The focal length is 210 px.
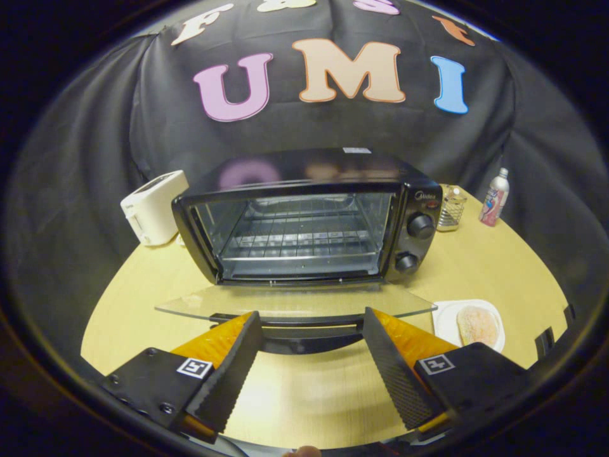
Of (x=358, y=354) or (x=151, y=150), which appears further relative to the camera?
(x=151, y=150)

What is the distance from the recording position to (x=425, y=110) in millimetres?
497

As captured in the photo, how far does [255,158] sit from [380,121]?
18.07 inches

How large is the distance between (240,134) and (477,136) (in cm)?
88.0

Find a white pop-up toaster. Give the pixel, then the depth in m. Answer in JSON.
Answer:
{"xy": [153, 206], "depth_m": 0.389}

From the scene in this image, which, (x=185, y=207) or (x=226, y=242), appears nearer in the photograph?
(x=185, y=207)

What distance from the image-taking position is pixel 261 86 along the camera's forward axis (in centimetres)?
49.6

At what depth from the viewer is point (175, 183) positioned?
1.527ft

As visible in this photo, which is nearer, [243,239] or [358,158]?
[358,158]

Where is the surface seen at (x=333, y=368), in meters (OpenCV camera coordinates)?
(0.033, 0.196, 0.197)

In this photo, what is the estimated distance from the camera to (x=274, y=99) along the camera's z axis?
52.7 cm

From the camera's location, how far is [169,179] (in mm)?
442

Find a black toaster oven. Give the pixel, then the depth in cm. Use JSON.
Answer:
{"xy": [312, 216], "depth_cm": 42.1}

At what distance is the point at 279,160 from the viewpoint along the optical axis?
0.310 meters

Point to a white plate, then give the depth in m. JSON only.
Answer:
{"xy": [445, 317], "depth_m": 0.224}

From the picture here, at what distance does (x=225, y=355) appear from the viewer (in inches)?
3.06

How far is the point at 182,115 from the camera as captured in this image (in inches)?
21.61

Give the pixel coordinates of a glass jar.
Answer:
[451, 207]

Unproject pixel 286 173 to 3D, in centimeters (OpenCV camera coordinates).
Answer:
(-2.3, -7.7, 24.5)

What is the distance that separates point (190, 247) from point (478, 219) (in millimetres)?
677

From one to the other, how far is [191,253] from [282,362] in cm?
21.1

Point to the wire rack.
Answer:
[295,238]

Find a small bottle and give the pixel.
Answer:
(493,198)
